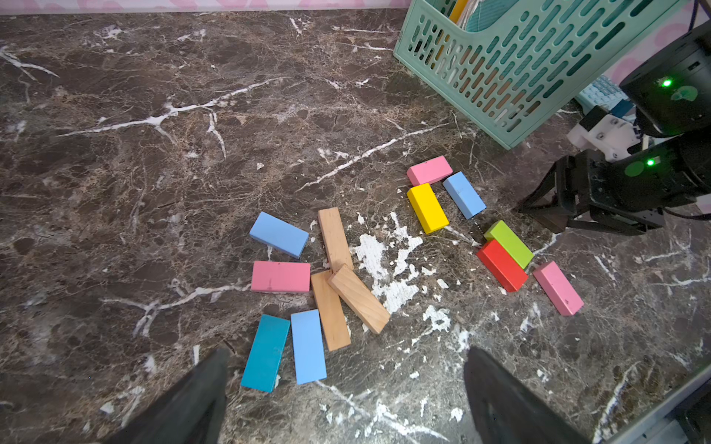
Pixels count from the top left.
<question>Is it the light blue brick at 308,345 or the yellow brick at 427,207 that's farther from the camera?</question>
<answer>The yellow brick.</answer>
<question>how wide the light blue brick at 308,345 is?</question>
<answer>2.9 centimeters.</answer>
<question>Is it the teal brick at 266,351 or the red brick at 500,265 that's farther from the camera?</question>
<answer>The red brick.</answer>
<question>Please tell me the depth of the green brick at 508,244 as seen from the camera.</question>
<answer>33.1 centimeters.</answer>
